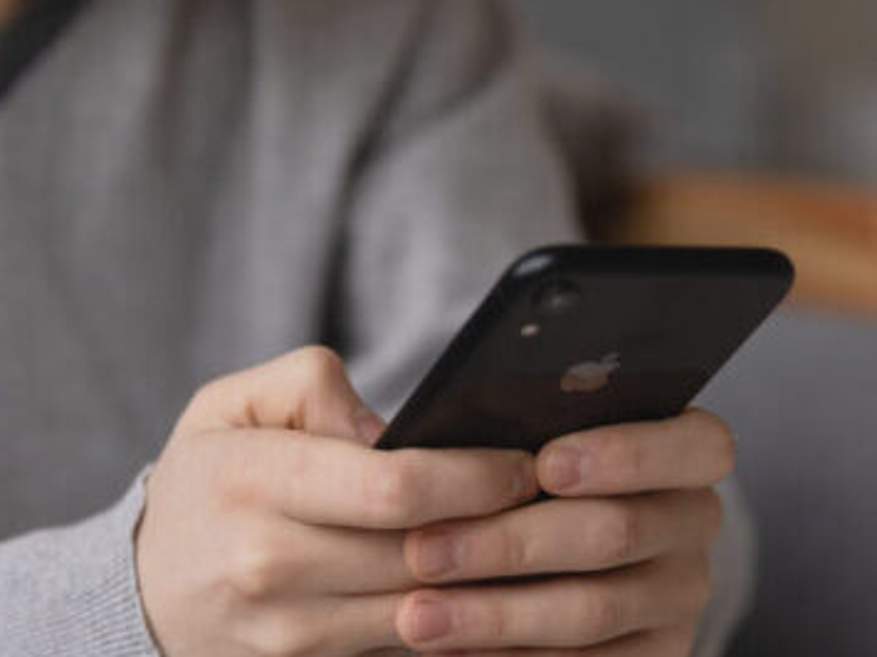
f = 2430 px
please estimate depth for the black smartphone located at x=589, y=344
25.0 inches
